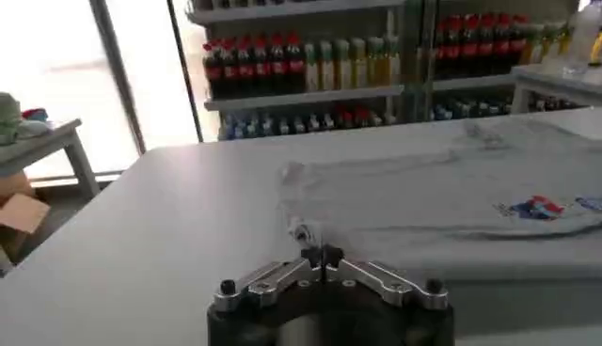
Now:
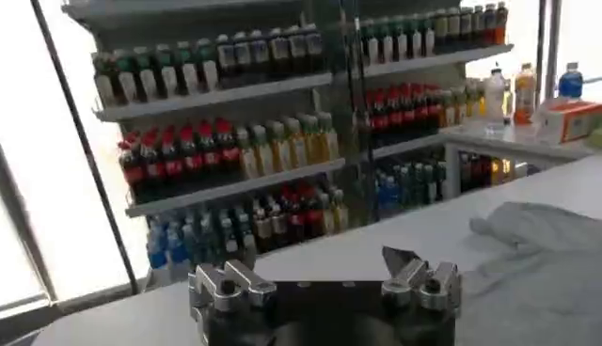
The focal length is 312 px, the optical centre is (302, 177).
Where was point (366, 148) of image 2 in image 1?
[427, 77]
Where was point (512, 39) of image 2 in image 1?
out of view
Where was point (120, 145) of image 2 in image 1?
[205, 46]
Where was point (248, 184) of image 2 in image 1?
[308, 97]
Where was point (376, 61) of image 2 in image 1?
out of view
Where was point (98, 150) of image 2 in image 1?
[187, 53]
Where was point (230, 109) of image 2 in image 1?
[304, 24]
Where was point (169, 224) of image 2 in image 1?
[238, 124]
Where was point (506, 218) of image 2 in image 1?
[514, 136]
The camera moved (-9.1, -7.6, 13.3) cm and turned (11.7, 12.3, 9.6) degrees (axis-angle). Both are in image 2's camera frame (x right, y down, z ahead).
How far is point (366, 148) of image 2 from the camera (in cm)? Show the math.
Same point in image 1: (427, 77)
Lens distortion: small
Corrected for the turn = (427, 77) rotated by (-11.7, -12.3, -9.6) degrees = (339, 135)
Disparity in x = 339 - 366 = -27 px
Pixels from centre = 339 - 302 = 37 px
Depth = (focal length * move right - pixels from centre * move ahead) / disparity = (312 * (-9.1) - 37 * 13.3) / (-27) = (-2839.2 - 492.1) / (-27) = -3331.3 / (-27) = 123.4 cm
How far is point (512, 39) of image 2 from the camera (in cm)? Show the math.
Same point in image 1: out of view, so can't triangulate
Depth ~ 222.9 cm
